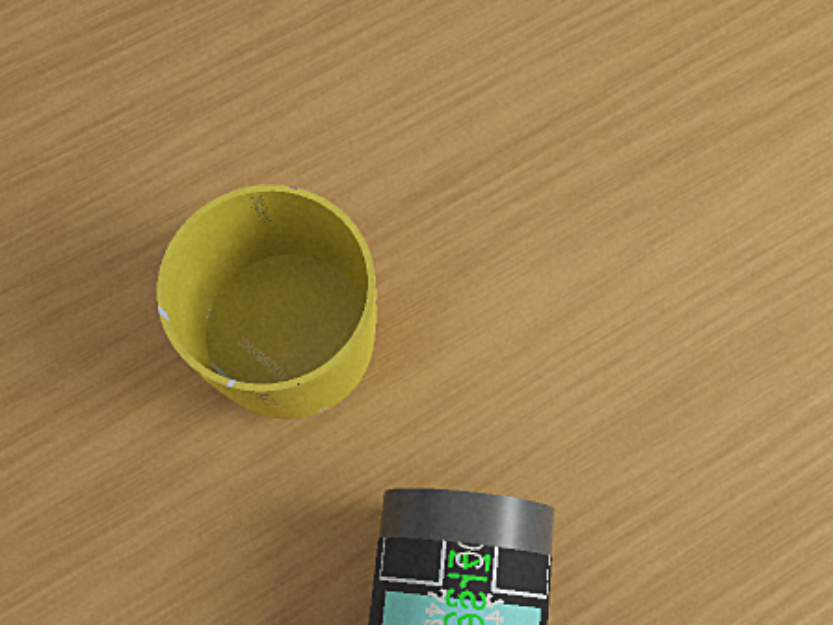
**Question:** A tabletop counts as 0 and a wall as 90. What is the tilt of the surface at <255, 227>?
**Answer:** Roughly 88°

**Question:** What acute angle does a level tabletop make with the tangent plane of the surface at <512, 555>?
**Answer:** Roughly 28°

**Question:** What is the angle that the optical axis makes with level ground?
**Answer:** Roughly 73°

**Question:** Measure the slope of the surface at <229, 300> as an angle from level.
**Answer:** Roughly 1°

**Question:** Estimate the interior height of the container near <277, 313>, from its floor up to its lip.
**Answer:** Roughly 5.1 centimetres

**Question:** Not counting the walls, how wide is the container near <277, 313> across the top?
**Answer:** Roughly 6.4 centimetres

